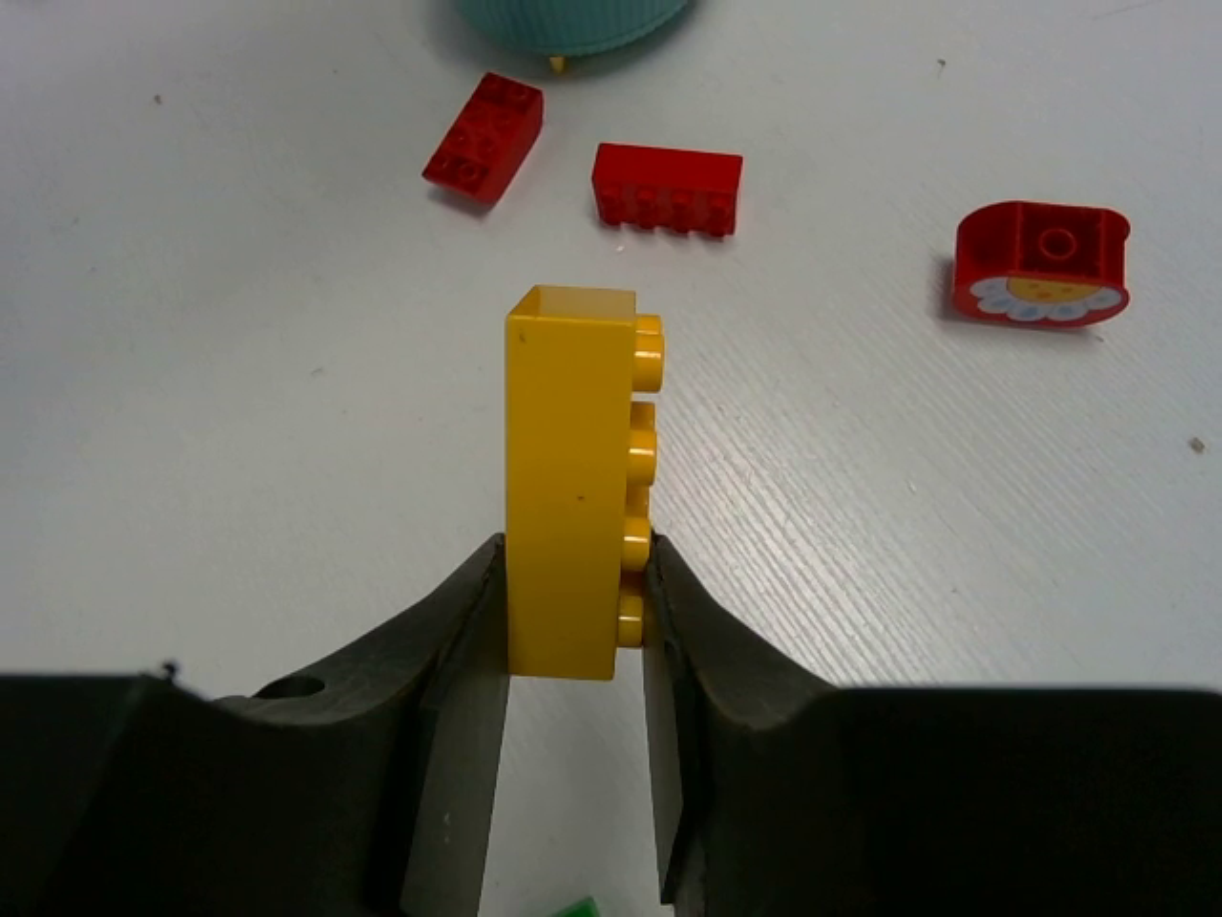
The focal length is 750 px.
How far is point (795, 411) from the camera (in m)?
0.316
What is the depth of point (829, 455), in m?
0.310
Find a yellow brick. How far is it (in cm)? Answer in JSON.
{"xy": [568, 476], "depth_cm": 11.9}
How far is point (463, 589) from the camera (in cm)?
11.2
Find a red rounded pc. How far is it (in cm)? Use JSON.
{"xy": [1043, 266], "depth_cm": 27.9}
